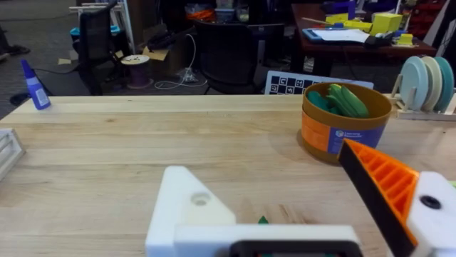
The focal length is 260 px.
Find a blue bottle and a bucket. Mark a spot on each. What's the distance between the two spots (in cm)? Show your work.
Blue bottle: pixel (34, 86), depth ≈ 58.9 cm
Bucket: pixel (342, 132), depth ≈ 39.6 cm
Gap across the image ≈ 62.1 cm
Depth gap = 58.9 − 39.6 = 19.3 cm
Straight-line distance = √(gap across the image² + depth gap²) = √(62.1² + 19.3²) = 65.0 cm
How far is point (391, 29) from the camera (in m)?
1.446
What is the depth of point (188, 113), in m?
0.595
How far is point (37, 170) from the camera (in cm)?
43.5
